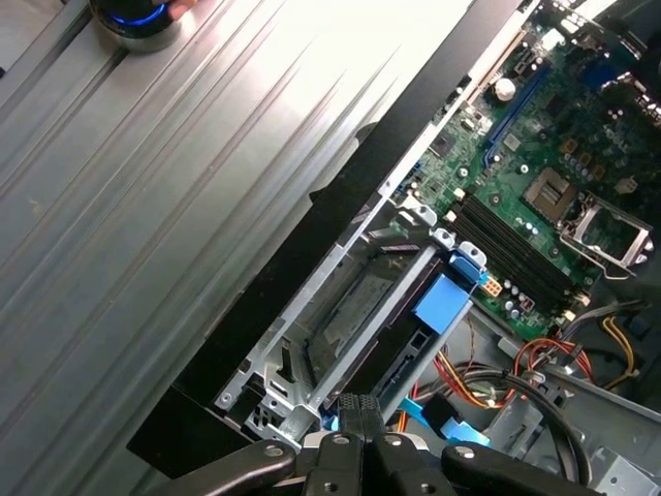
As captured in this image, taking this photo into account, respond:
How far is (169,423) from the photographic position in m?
0.185

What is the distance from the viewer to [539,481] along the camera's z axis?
0.295 ft

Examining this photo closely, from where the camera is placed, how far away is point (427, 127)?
0.674ft

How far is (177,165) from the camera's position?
0.357m

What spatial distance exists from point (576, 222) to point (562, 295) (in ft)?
0.226

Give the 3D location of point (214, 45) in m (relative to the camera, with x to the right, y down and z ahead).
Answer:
(-0.103, -0.183, 0.358)

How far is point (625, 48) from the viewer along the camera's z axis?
0.350 metres

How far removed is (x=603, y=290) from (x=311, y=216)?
0.350 metres

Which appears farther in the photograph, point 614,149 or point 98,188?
point 614,149

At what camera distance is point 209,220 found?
1.185ft

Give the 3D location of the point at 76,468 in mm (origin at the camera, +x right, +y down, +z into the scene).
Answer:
(-218, 185, 348)

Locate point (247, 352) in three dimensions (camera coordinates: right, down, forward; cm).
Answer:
(-3.9, 4.6, 18.9)

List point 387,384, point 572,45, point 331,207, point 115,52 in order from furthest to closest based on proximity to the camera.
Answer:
1. point 572,45
2. point 115,52
3. point 387,384
4. point 331,207

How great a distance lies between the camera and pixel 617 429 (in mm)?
275

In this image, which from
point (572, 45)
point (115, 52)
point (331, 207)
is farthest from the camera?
point (572, 45)

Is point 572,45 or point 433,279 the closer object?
point 433,279

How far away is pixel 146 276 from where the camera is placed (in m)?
0.354

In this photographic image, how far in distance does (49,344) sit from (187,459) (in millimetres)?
234

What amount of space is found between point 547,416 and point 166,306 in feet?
1.058

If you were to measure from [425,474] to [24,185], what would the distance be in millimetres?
387

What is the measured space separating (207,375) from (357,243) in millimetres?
211

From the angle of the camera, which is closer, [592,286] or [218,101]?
[218,101]

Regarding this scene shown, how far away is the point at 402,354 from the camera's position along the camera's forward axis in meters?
0.221
